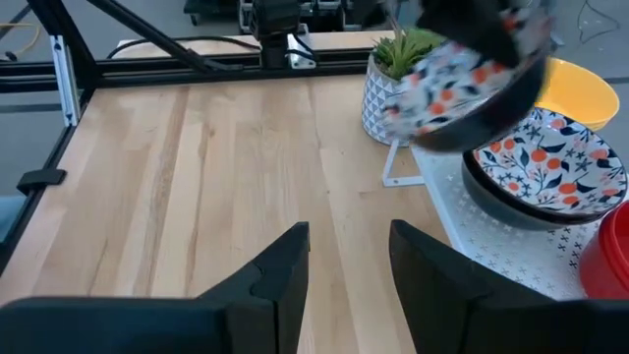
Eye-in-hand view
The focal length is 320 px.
If every pixel's x were replaced by width minus x, which side would the yellow mini bowl at pixel (580, 96) land on, left or right?

left

Seen through the back of a slide of this image, which side holds the red mini bowl at pixel (603, 265), right or left?

left

